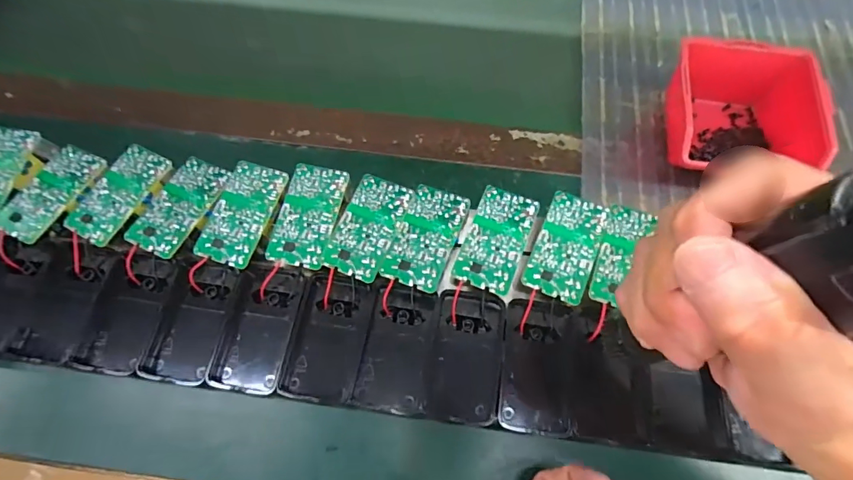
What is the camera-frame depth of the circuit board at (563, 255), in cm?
30.6
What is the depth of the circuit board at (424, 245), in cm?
30.6
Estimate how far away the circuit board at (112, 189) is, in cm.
31.2
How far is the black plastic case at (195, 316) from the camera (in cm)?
29.7
